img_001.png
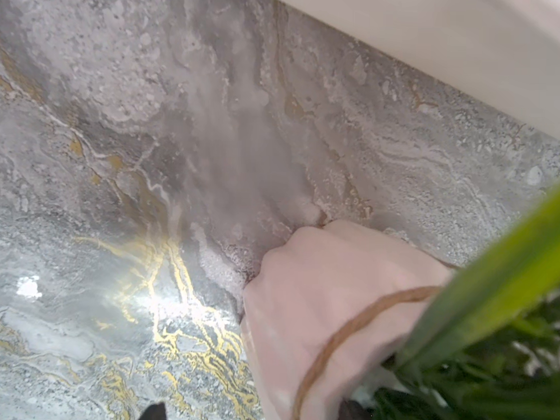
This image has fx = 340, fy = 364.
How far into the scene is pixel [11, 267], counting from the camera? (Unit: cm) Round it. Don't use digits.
thirteen centimetres
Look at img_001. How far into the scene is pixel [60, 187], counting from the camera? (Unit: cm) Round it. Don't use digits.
thirteen centimetres
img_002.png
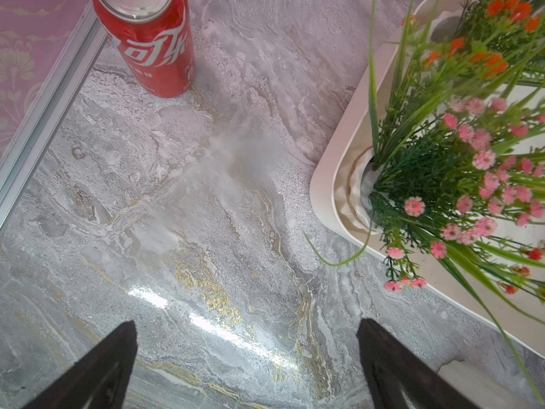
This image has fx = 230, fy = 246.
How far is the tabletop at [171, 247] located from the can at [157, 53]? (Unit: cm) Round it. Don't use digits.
eighteen centimetres
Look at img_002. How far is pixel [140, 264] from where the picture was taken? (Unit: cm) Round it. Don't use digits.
twenty-five centimetres
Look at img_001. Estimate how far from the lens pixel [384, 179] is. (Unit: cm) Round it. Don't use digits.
seventeen centimetres
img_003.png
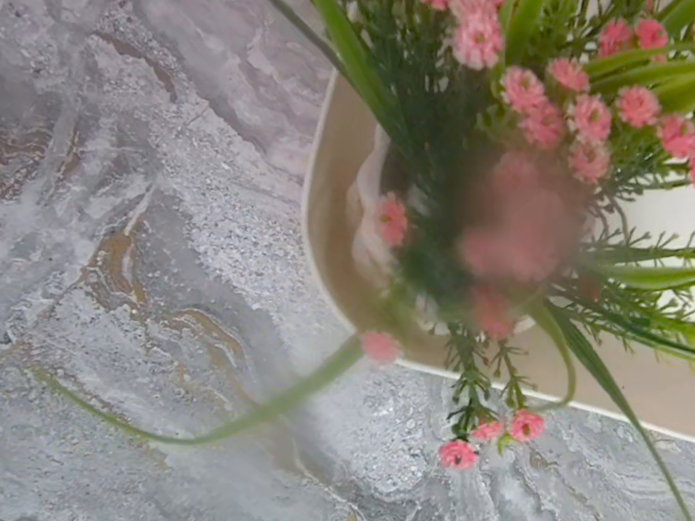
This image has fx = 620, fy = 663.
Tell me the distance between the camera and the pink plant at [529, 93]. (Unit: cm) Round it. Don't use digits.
thirteen centimetres
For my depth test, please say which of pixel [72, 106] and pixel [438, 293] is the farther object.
pixel [72, 106]
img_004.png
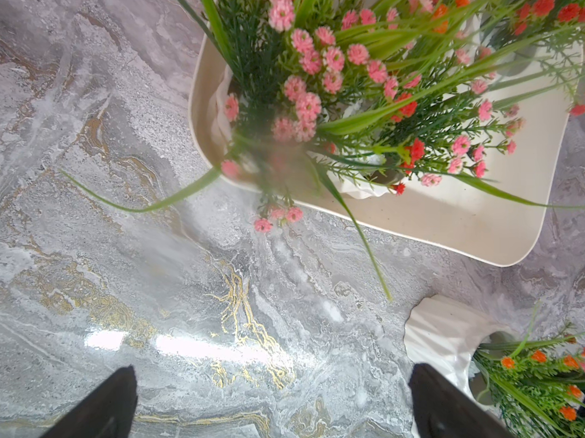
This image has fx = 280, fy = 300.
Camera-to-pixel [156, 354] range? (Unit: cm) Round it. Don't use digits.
twenty-six centimetres
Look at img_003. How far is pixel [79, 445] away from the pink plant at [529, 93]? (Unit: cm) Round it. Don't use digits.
twenty-three centimetres
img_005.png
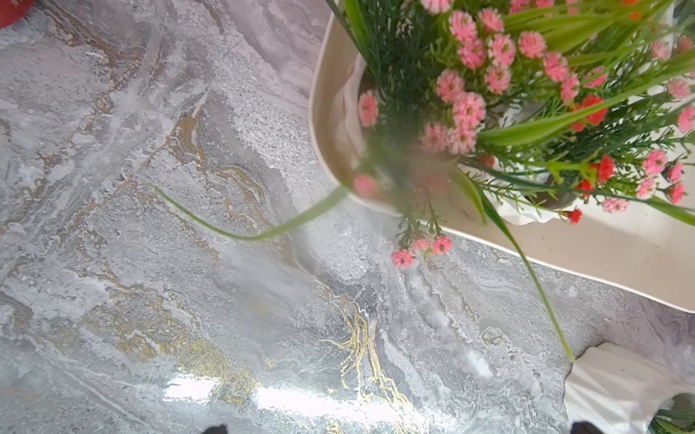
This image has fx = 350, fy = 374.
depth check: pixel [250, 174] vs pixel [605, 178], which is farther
pixel [250, 174]
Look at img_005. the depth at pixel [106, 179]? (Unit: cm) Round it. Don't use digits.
twenty-six centimetres
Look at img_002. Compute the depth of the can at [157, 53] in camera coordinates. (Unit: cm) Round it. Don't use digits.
sixteen centimetres
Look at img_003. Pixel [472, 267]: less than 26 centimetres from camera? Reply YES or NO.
YES
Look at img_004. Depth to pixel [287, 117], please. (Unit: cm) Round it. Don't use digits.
thirteen centimetres
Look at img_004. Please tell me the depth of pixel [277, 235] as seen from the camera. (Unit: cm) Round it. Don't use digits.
thirty centimetres
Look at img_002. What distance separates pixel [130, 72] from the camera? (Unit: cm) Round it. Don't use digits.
twenty-four centimetres
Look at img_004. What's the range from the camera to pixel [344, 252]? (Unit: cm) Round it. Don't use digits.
thirty-two centimetres
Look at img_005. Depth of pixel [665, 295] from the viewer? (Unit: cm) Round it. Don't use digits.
twenty-five centimetres
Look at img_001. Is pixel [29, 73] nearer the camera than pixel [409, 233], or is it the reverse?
pixel [29, 73]
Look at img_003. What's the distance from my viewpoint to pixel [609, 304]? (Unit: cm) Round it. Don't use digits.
fourteen centimetres
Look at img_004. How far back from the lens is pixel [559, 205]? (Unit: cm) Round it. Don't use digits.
forty-four centimetres
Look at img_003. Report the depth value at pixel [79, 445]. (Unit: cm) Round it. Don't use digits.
twenty-eight centimetres
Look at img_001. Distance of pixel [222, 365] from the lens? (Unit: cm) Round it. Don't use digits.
seventeen centimetres
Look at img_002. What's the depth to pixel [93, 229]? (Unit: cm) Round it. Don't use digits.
twenty-three centimetres
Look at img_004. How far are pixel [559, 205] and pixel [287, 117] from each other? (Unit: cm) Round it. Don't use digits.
fifty centimetres
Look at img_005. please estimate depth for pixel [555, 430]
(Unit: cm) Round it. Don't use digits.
thirty-one centimetres
